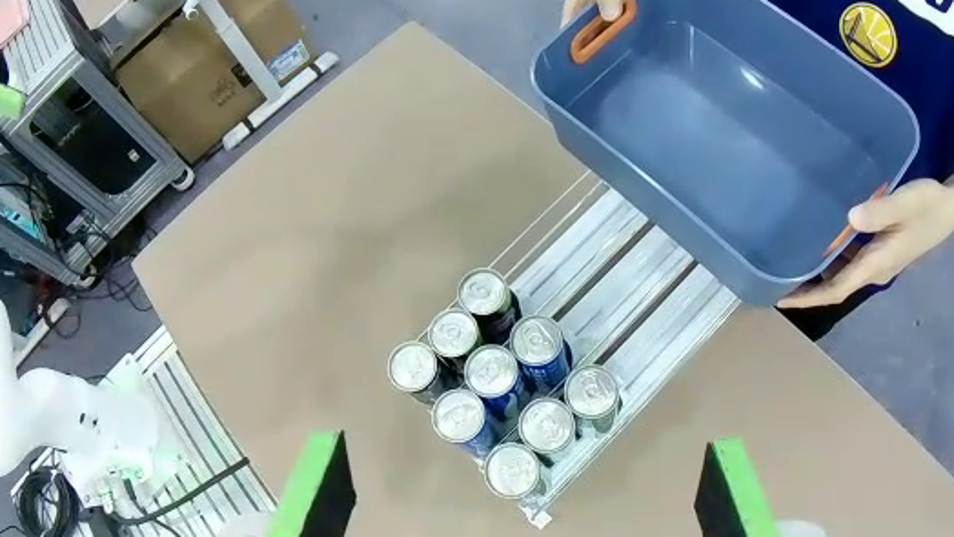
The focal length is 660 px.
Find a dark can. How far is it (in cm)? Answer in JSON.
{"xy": [488, 299], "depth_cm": 66.6}
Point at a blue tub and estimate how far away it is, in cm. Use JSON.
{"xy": [716, 111], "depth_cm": 55.9}
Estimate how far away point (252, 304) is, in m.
0.846
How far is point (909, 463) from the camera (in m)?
0.649
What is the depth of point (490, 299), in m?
0.666
